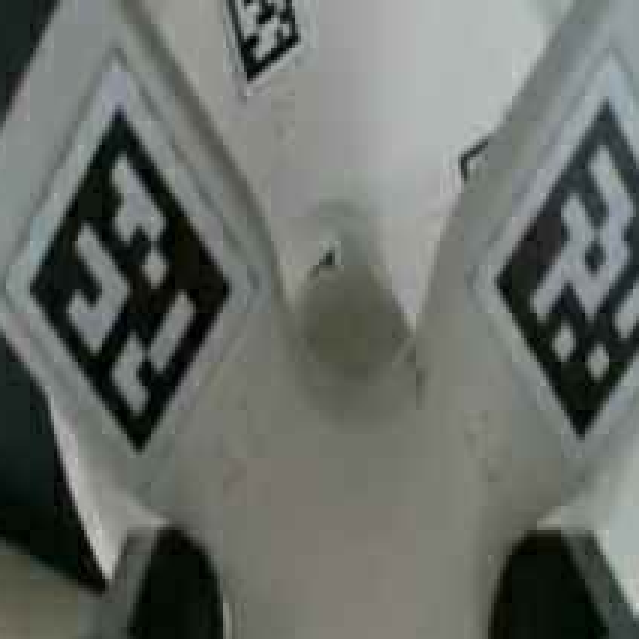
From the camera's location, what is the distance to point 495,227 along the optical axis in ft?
0.197

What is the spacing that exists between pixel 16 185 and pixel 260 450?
0.117ft

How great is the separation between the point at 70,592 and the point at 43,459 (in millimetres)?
32

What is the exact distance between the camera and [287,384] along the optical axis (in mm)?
65

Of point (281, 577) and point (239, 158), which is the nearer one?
point (281, 577)

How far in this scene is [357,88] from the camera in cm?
16.6

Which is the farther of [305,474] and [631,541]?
[631,541]

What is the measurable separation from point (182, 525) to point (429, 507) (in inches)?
1.39

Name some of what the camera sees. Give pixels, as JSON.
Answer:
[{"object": "round central socket", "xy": [351, 333]}]

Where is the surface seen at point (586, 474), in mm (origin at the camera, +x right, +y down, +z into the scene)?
(37, 12, 66)

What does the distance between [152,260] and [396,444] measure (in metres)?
0.035

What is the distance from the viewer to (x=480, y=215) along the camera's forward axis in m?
0.062

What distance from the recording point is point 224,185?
2.38 inches

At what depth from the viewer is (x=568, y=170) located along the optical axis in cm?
5.8

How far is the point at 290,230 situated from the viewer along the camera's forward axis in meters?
0.174

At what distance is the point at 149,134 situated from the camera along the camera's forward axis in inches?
2.28

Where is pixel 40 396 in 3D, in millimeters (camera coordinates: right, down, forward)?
(-109, 17, 188)
